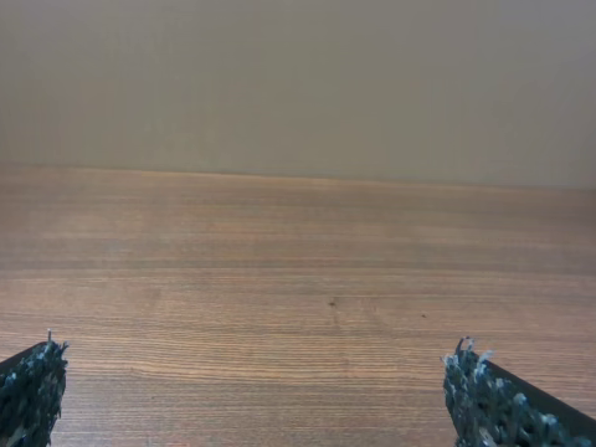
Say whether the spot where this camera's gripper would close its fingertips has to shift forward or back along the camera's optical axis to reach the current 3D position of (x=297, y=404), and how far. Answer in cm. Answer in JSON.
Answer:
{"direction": "forward", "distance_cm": 18.8}

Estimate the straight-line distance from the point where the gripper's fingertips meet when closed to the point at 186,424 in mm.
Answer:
202

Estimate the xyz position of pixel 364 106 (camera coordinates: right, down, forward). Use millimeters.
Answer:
(94, -168, 588)

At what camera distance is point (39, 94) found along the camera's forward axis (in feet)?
1.749

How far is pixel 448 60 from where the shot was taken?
0.566m

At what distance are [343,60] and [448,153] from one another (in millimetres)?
220

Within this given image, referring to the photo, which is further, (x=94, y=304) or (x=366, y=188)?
(x=366, y=188)

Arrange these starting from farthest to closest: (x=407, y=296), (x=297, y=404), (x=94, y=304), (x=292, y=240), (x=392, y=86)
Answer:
1. (x=392, y=86)
2. (x=292, y=240)
3. (x=407, y=296)
4. (x=94, y=304)
5. (x=297, y=404)

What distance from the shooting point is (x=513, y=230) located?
545mm

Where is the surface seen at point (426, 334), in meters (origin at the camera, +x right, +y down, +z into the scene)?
(0.110, 0.096, 0.359)

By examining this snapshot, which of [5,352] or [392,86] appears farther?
[392,86]

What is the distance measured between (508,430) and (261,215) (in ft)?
1.458

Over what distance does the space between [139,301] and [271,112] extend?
1.114ft

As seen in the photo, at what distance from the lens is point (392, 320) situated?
36.8 centimetres

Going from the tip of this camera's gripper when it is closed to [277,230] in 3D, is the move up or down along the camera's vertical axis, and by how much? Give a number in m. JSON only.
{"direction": "up", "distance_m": 0.026}

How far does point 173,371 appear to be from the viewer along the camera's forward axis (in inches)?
11.52

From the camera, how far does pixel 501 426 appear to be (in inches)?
3.19

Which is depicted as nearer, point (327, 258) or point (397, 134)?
point (327, 258)

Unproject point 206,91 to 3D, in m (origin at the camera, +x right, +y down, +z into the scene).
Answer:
(-0.129, -0.185, 0.555)

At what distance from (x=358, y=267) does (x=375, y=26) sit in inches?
12.70

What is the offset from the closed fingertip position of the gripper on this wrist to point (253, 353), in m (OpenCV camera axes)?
(-0.026, 0.069, 0.223)

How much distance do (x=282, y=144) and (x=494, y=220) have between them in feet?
1.023

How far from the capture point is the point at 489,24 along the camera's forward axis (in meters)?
0.547

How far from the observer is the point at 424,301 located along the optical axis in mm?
398

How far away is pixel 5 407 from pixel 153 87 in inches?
21.53

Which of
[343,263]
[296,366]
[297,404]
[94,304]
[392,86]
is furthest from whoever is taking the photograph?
[392,86]

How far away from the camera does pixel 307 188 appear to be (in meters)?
0.596
